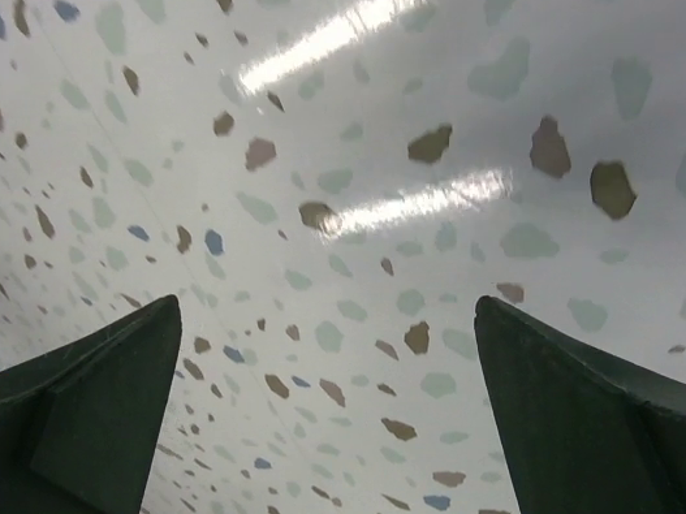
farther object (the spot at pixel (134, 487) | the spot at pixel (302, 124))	The spot at pixel (302, 124)
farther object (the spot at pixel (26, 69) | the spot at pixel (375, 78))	The spot at pixel (26, 69)
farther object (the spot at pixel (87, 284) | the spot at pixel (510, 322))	The spot at pixel (87, 284)
